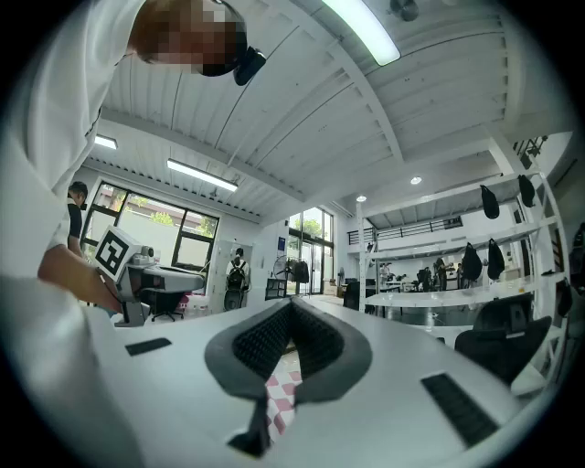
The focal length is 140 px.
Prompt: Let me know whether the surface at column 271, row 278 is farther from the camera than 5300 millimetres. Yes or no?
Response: No

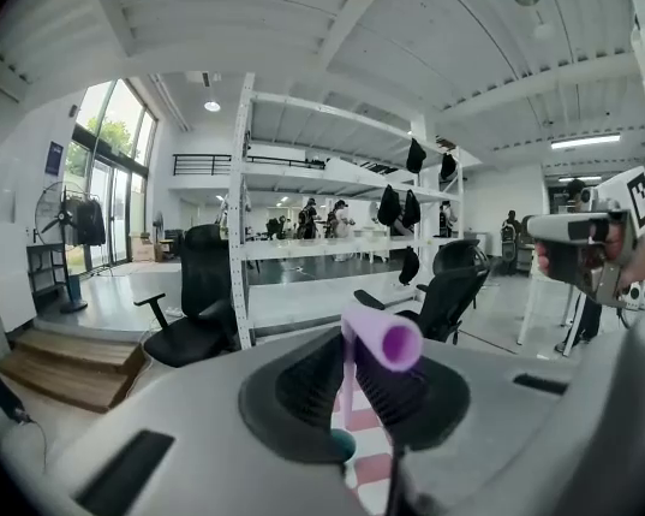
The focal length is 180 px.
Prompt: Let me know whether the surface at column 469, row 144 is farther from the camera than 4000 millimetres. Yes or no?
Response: No

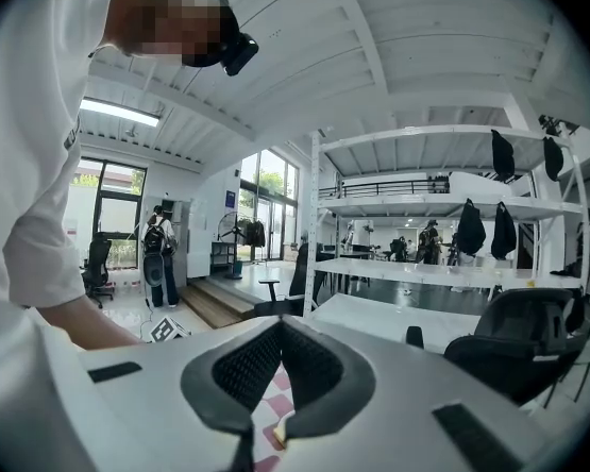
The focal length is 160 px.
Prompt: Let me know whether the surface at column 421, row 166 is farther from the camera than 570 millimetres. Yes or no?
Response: Yes

